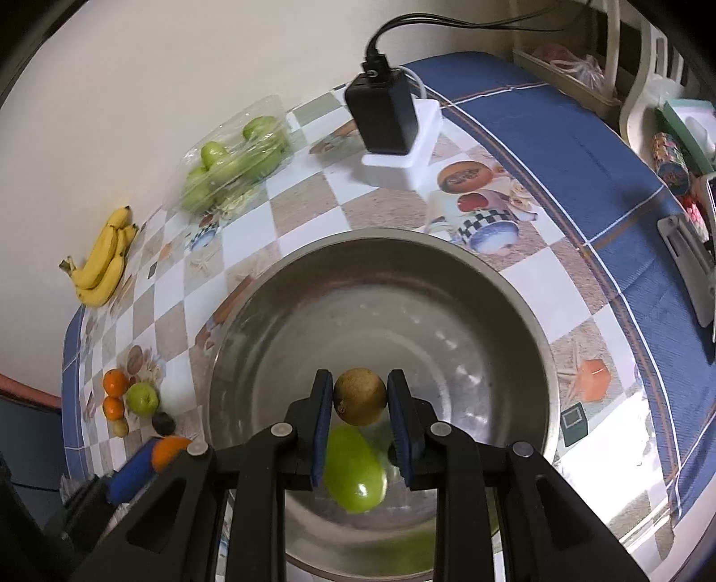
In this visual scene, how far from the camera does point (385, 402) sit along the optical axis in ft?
0.39

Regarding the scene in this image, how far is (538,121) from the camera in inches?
8.06

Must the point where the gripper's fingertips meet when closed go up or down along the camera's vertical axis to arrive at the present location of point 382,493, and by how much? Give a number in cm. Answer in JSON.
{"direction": "down", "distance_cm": 6.8}

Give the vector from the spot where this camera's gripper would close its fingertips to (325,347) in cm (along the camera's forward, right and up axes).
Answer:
(6.8, -2.4, 0.8)

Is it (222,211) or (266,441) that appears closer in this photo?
(266,441)

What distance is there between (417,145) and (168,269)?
32.9cm

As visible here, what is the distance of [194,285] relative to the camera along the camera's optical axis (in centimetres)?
26.9

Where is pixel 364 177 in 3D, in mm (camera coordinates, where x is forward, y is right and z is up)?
(244, 7, 126)

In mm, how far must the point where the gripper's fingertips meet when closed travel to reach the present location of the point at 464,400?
75

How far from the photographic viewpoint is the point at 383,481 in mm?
132

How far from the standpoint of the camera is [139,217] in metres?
0.39

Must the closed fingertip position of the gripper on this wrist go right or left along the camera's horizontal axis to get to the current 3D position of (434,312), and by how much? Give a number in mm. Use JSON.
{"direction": "right", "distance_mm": 51}

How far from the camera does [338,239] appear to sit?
0.605ft

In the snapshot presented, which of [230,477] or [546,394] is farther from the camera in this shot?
[546,394]

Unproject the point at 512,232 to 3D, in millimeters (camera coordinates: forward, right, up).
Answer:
(179, 119, 57)

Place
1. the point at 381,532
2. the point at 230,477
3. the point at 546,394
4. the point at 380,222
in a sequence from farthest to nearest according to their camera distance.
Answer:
the point at 380,222
the point at 381,532
the point at 546,394
the point at 230,477

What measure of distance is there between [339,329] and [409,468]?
136 millimetres

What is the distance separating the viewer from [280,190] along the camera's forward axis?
0.27m

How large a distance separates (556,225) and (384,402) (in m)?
0.19

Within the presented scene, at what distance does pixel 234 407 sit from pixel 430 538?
0.17 meters

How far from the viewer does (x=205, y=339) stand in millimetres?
239

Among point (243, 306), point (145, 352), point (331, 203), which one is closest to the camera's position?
point (243, 306)

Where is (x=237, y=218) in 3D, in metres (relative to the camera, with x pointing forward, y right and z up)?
(0.281, -0.136, 0.102)

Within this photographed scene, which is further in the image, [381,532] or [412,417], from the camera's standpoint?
[381,532]

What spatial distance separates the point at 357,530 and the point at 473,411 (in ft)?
0.38

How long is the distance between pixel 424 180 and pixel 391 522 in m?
0.27

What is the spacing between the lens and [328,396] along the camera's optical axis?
0.344 feet
